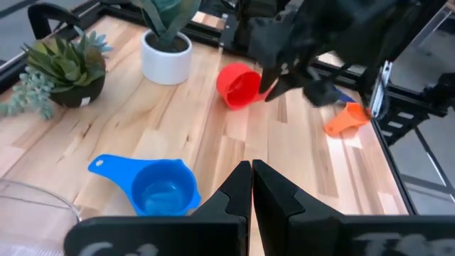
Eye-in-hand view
(1) With one ping from a sonar on the camera, would it pick up the echo off the blue cup near 157,183 after the one off the red cup near 239,79?
Solution: no
(2) Which way do you tap the red cup near 239,79, right or left in this view, to open the gap between it and the blue cup near 157,183?
Solution: right
(3) If a vertical line is drawn on the image halfway between the red cup near 239,79 and the blue cup near 157,183, is the blue cup near 157,183 to its right or left?
Solution: left
